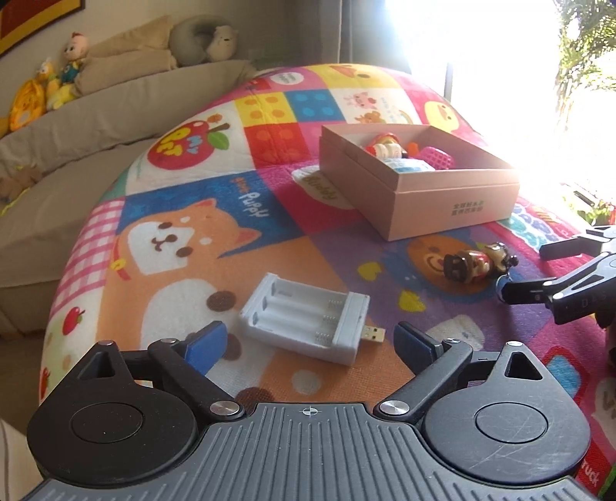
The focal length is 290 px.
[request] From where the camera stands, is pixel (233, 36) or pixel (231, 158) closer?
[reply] pixel (231, 158)
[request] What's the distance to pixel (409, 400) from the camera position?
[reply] 2.5in
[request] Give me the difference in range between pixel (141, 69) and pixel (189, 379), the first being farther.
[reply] 30.9in
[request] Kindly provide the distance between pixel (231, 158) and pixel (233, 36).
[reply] 40.7in
